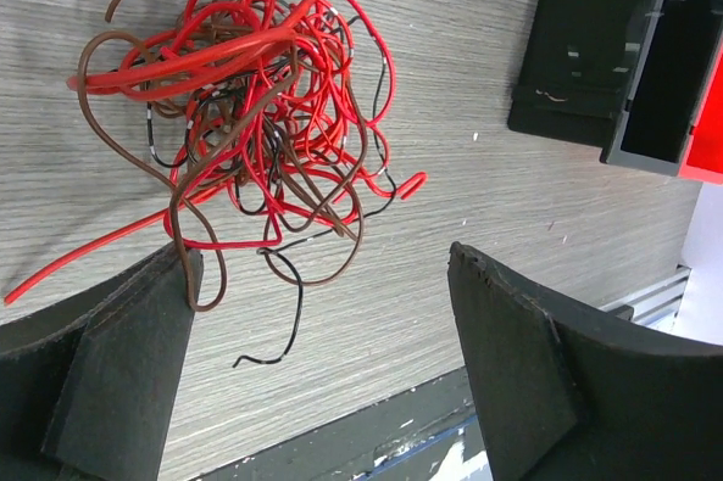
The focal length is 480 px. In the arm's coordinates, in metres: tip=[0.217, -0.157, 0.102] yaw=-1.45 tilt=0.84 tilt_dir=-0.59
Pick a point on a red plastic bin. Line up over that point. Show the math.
Red plastic bin: at (702, 163)
Where the gripper would land: (220, 194)
Error right in the picture ≈ 0.422 m
Error up in the picture ≈ -0.031 m (as if seen from straight overhead; perspective puts the point's pixel above the landing spot)
Picture right, in the arm's axes = (cos(yaw), sin(yaw)) = (cos(-1.45), sin(-1.45)) = (0.121, -0.993)
Picture up, in the arm's axes = (-sin(yaw), cos(yaw)) = (0.993, 0.121)
Move = error right × picture right + error up × picture up = 0.422 × (0.121, -0.993) + (-0.031) × (0.993, 0.121) = (0.020, -0.423) m
Target = tip + move = (0.217, -0.157) + (0.020, -0.423) = (0.237, -0.580) m
Length of the move = √(0.020² + (-0.423)²) = 0.423 m
Lined up to begin with (within 0.02 m)? 0.423 ≥ 0.02, so no
